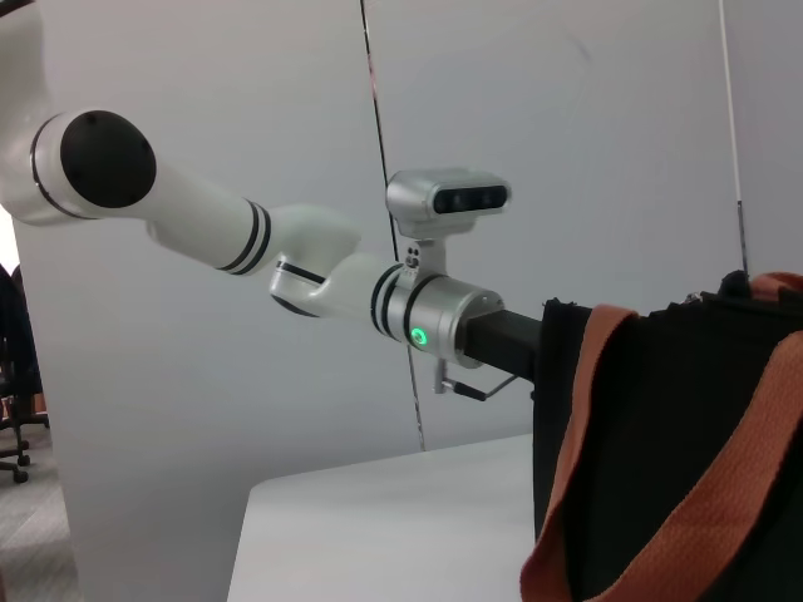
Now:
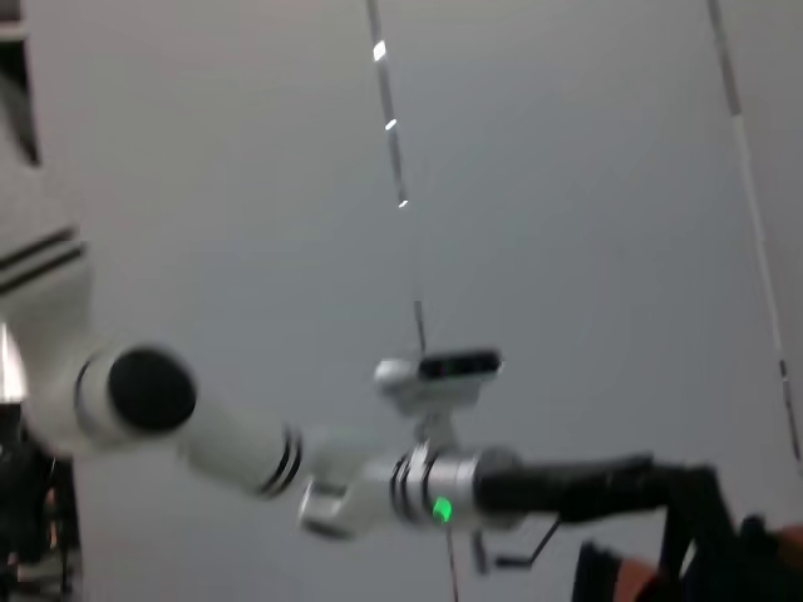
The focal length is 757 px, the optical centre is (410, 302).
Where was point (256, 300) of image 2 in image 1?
[208, 116]
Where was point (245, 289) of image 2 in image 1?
[195, 103]
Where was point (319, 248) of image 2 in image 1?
[272, 59]
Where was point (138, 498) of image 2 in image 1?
[100, 321]
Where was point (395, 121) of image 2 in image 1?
out of view
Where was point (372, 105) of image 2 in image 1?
out of view
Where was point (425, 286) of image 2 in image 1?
[386, 100]
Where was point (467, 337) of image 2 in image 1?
[429, 155]
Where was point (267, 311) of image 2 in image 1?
[221, 128]
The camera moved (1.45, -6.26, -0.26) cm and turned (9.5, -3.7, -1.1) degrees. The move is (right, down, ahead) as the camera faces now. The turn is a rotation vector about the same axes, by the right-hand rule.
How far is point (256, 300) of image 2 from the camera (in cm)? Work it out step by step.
In image 1: (208, 116)
Lens distortion: small
Corrected for the turn = (208, 116) rotated by (-9.5, 3.7, 1.1) degrees = (266, 244)
Disparity in y = 244 − 300 = -56 px
Pixels from centre = 244 − 302 = -58 px
Depth = (focal length × move down − pixels from centre × move ahead) / disparity = (757 × (-6.26) − (-58) × (-0.26)) / (-56) = (-4738.82 − 15.08) / (-56) = -4753.9 / (-56) = 84.9 cm
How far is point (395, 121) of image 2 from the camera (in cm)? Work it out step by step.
In image 1: out of view, so can't triangulate
Depth by eye ≈ 87.8 cm
